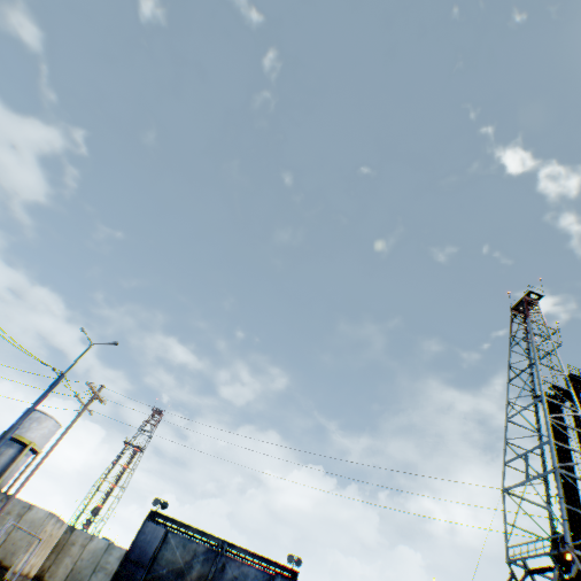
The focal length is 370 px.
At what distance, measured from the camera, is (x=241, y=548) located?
25.1 m

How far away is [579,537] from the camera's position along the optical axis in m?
24.1

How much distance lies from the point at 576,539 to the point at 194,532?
27.0 metres

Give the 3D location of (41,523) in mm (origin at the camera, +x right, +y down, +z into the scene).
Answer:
(-14015, 13428, 21394)

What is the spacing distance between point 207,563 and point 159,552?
3.21 m

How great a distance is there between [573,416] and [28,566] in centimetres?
3851

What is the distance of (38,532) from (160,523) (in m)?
6.98

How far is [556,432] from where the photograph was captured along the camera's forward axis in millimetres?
29696

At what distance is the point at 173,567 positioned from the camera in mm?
23546

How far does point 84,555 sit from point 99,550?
82 centimetres

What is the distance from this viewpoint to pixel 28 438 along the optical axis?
131ft

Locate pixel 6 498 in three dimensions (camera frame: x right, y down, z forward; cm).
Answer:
(-1627, 1223, 2189)

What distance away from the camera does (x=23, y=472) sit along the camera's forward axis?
40.3 metres

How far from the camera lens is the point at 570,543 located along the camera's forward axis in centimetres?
1982

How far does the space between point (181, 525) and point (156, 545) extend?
6.19ft

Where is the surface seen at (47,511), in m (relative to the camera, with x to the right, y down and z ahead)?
(-13.94, 13.01, 21.80)

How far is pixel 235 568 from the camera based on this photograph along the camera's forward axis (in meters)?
24.0

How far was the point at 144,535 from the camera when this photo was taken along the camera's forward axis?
24.4 meters
